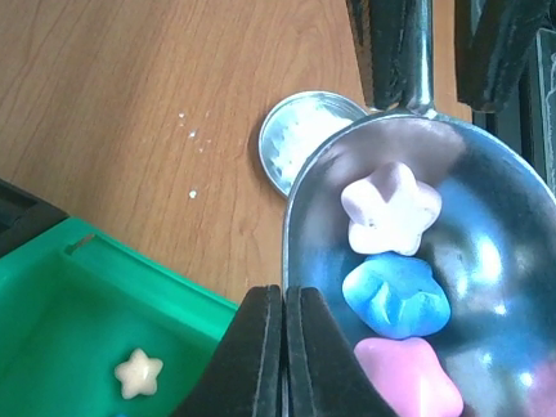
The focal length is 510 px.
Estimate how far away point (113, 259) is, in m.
0.255
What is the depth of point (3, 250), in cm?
21.7
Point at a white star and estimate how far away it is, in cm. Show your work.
Pixel: (137, 375)
Edge pixels: (118, 376), (161, 368)
Apparent size = sqrt((161 - 118)**2 + (376 - 368)**2) = 44 px
True size ~ 2.1 cm
Depth = focal length * true size / apparent size = 510 * 2.1 / 44 = 24.3 cm
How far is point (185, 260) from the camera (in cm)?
29.7
